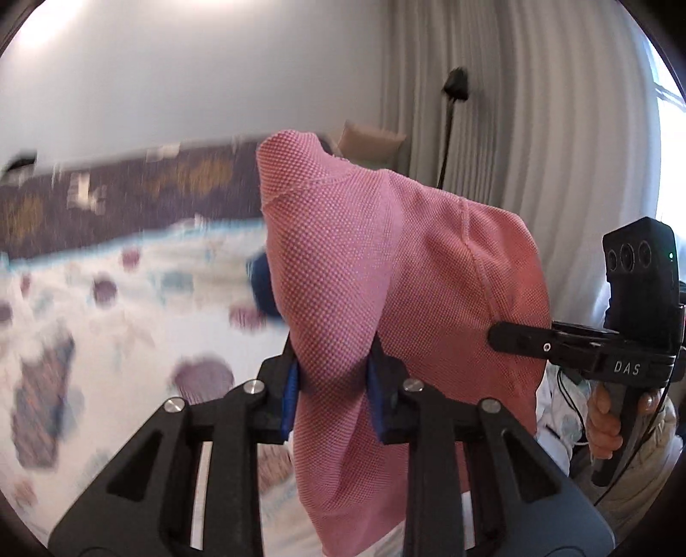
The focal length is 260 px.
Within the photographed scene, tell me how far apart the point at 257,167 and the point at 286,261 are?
1.174 m

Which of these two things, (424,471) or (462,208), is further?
(462,208)

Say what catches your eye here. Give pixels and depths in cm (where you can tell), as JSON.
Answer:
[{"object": "floor lamp", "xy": [455, 86], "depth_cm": 86.0}, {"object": "pink knit garment", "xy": [386, 274]}]

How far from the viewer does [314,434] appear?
0.106 metres

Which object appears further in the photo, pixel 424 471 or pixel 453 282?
pixel 453 282

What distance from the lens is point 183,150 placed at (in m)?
1.014

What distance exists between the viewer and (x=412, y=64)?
3.944ft

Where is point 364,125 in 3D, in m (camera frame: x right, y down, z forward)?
(0.210, -0.946, 1.523)

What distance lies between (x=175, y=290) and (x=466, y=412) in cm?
79.8

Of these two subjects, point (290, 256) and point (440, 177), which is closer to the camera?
point (290, 256)

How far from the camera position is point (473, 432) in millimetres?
65

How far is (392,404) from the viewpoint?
0.078 meters

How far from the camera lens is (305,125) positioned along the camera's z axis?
1.335m

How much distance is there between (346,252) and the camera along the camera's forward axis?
0.108 m

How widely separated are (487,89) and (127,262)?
1.661m

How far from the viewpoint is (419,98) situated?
1.251 meters

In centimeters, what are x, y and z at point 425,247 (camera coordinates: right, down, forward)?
(5.9, -1.5, 15.8)

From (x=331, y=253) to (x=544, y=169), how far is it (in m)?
1.272
